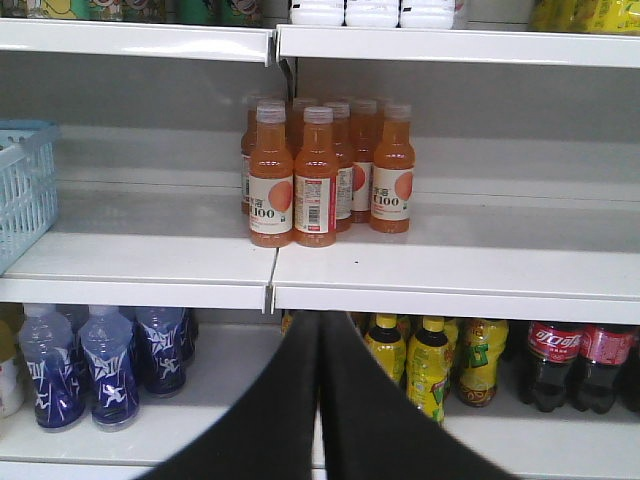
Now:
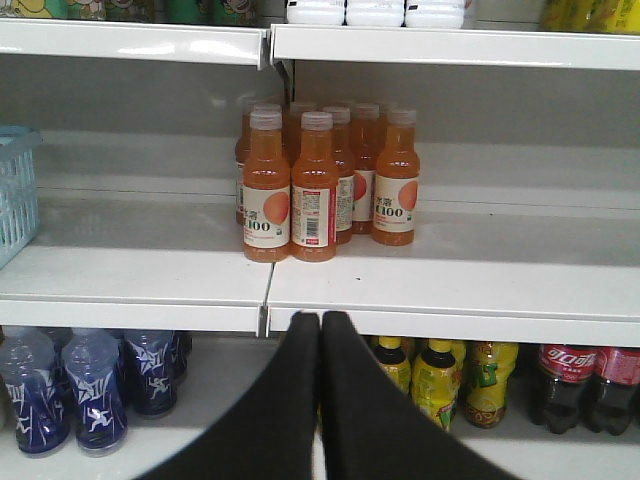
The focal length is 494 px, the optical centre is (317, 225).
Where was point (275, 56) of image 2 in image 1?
[281, 54]
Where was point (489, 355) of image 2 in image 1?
[480, 337]
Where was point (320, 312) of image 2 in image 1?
[321, 291]
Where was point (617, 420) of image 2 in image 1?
[602, 399]
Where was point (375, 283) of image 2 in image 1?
[372, 266]
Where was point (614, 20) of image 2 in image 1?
[593, 21]
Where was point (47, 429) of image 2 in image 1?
[64, 405]
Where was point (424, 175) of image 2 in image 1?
[419, 167]
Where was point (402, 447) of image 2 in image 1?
on the gripper
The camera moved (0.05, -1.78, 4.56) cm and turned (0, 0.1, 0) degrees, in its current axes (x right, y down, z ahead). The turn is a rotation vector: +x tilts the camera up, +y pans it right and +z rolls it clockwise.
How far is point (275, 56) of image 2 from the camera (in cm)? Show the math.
In image 1: (281, 54)
Lens distortion: small
With the camera's turn undone = (281, 54) rotated by (0, -0.1, 0) degrees = (280, 54)
Parallax in x = 280 - 275 = 5 px, too small to triangulate
Depth ≈ 45.3 cm
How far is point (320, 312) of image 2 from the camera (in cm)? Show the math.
In image 1: (321, 291)
Lens distortion: small
With the camera's turn undone = (321, 291) rotated by (0, -0.1, 0) degrees = (320, 291)
Parallax in y = 291 - 312 = -21 px
Pixels from centre = 291 - 225 = 66 px
Depth = (focal length × move down - pixels from centre × move ahead) / parallax = (494 × (-1.78) - 66 × 4.56) / (-21) = (-879.32 - 300.96) / (-21) = -1180.28 / (-21) = 56.2 cm
